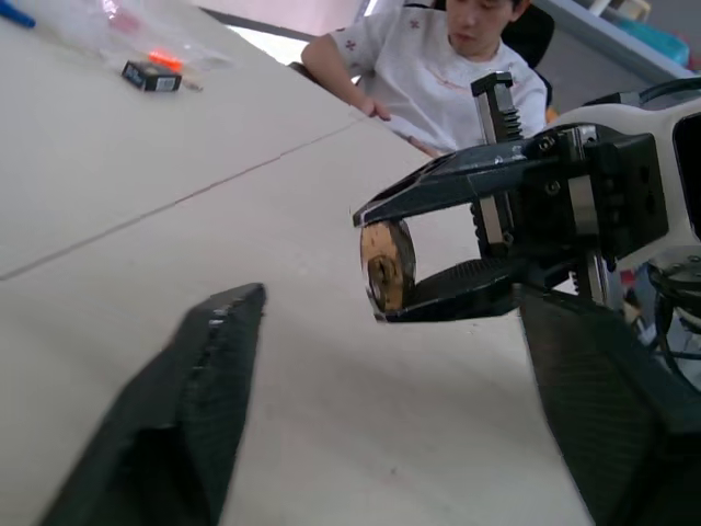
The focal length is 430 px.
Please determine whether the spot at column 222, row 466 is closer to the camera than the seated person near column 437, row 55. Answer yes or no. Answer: yes
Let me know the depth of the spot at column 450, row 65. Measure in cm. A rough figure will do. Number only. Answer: 94
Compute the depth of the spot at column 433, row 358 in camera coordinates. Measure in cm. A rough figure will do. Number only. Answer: 29
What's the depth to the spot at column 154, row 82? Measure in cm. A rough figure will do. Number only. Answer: 40
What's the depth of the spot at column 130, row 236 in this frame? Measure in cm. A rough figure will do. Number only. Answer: 25
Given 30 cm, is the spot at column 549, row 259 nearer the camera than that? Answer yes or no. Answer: yes
